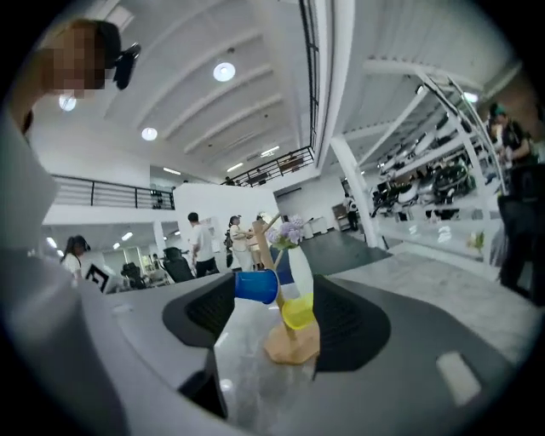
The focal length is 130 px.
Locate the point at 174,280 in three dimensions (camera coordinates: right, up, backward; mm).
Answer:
(-1339, -915, -1369)

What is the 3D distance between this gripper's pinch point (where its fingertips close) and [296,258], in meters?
0.40

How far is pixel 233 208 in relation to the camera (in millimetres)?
3699

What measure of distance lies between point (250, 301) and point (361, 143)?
420.0 centimetres

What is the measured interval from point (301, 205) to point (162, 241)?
17.321 ft

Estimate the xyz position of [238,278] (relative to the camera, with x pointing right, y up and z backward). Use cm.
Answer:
(-2.6, -5.1, -9.1)

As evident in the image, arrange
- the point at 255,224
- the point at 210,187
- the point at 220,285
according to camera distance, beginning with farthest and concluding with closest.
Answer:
the point at 210,187 → the point at 255,224 → the point at 220,285

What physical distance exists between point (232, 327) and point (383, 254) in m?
2.44

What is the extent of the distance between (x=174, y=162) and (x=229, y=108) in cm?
324.6

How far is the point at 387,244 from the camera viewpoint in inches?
80.75

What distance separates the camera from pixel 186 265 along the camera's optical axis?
131.3 cm

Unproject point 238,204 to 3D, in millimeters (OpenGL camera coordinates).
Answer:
(-1007, 242, -3691)

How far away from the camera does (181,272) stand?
1.33 metres

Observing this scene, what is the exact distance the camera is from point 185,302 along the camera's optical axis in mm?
47

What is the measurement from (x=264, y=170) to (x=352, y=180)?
3.76 metres

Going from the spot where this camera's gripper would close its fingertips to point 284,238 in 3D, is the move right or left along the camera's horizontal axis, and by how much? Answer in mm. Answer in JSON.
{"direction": "right", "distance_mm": 47}

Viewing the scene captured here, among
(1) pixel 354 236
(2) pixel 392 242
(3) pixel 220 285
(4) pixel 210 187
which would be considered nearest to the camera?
(3) pixel 220 285

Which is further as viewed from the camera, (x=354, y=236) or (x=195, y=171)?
(x=195, y=171)

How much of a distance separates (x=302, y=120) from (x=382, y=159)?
3.70 meters

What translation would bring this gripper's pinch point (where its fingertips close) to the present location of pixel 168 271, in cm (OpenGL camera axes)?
(-139.3, -72.4, -124.2)

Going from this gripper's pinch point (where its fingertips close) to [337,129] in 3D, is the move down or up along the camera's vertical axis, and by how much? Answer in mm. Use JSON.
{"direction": "up", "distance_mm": 1669}

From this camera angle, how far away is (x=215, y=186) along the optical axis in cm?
390.2

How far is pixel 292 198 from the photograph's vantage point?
5202 mm

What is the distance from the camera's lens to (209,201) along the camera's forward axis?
3865mm

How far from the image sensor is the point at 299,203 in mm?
5141

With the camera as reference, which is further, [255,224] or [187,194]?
[187,194]

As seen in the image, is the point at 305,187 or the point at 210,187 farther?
the point at 305,187
